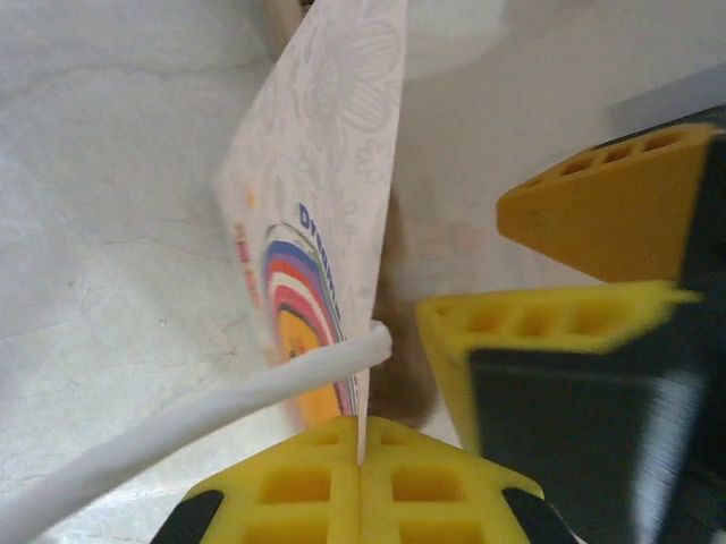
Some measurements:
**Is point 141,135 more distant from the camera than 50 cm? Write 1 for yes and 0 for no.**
0

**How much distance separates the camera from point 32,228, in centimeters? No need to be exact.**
approximately 28 cm

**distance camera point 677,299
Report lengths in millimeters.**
approximately 74 mm

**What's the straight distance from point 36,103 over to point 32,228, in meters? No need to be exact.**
approximately 0.08 m

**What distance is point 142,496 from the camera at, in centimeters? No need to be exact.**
approximately 30 cm

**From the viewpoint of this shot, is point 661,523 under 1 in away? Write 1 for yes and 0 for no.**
0

